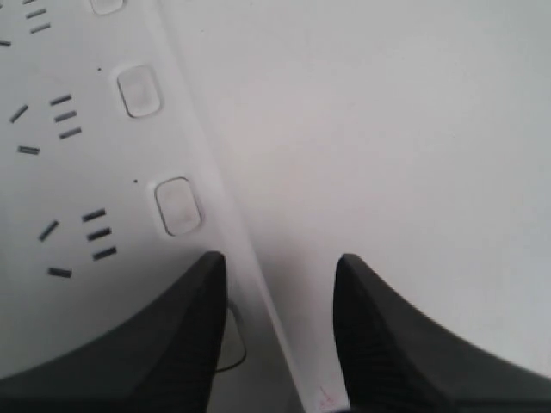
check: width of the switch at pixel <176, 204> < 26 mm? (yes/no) Yes
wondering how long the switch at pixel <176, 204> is 18 mm
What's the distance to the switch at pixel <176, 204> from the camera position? 135 mm
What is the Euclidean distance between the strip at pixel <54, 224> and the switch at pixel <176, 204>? 37 mm
